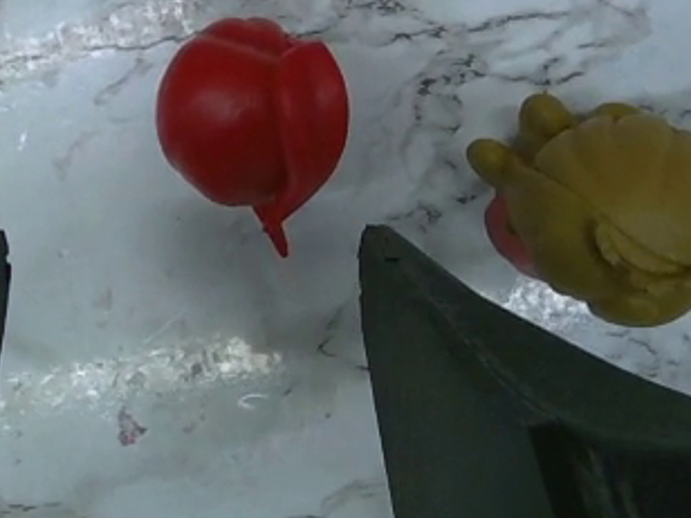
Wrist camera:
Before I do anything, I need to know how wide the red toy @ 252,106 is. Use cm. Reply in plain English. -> 3.4 cm wide.
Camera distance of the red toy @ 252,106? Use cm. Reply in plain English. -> About 14.7 cm.
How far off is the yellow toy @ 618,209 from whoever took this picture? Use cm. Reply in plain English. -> It's 13.8 cm away.
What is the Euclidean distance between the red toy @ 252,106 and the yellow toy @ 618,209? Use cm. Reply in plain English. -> Around 6.0 cm, point to point.
